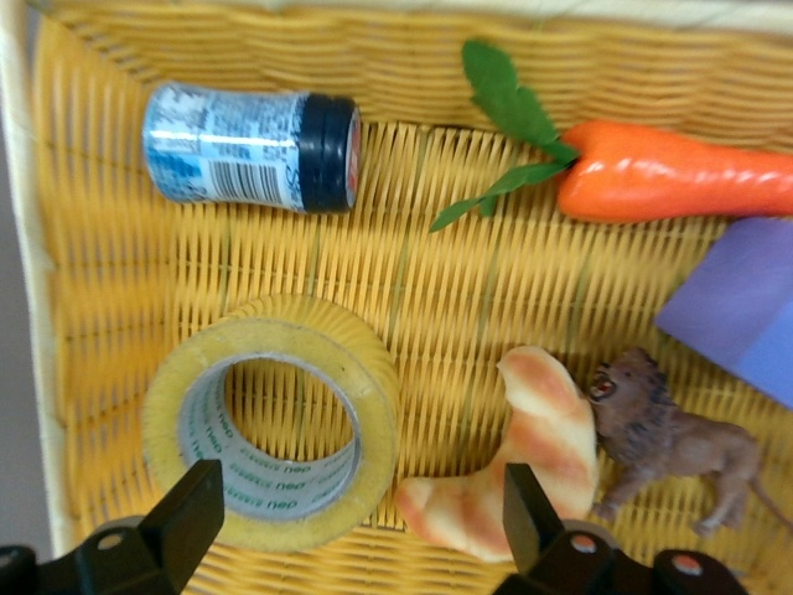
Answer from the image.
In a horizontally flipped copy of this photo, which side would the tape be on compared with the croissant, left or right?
right

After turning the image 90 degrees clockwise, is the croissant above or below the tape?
below

